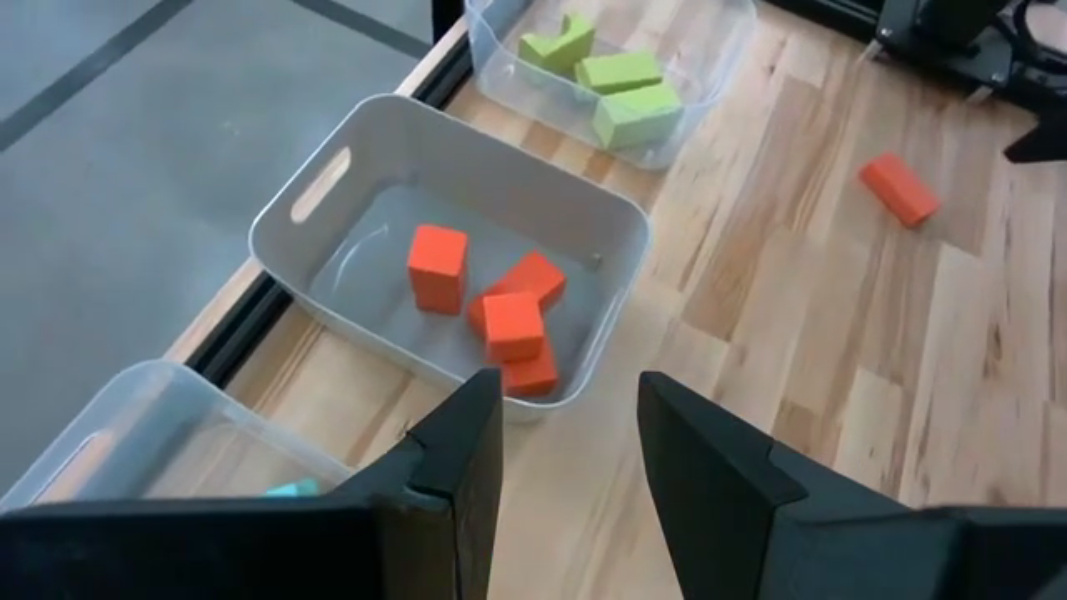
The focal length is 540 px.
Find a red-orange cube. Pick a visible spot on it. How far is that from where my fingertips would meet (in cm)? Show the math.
Where the fingertips would meet: pixel (587, 399), depth: about 11.0 cm
Red-orange cube: pixel (435, 257), depth: about 30.8 cm
Forward = object depth - fingertip depth = 30.8 - 11.0 = 19.8 cm
Right of the fingertips: about -6.8 cm
Down from the fingertips: about -4.6 cm
Total distance = sqrt(forward^2 + right^2 + down^2) = sqrt(19.8^2 + (-6.8)^2 + (-4.6)^2) = 21.4 cm
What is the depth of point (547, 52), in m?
0.43
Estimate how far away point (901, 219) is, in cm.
43.3
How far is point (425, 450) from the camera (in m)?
0.07
